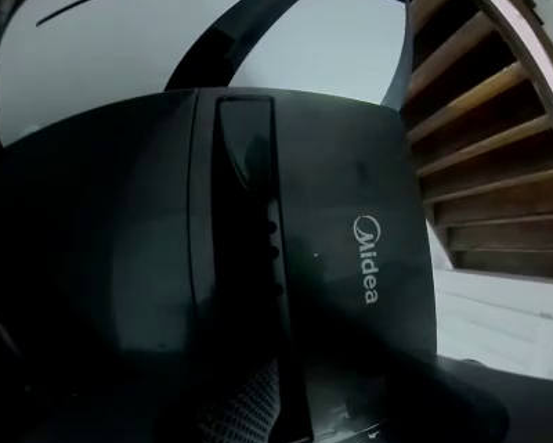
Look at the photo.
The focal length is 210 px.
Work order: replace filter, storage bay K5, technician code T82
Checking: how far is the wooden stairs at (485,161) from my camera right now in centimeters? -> 94.6 cm
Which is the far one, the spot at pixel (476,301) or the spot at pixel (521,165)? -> The spot at pixel (476,301)
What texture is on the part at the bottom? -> A fine mesh-like grid
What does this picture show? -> A close-up of a glossy black Midea appliance, with a wooden staircase and pale walls behind it.
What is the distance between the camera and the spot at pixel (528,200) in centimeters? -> 72.5 cm
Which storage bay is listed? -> K5
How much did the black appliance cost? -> The photo can't tell me its price.
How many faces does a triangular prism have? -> Five faces
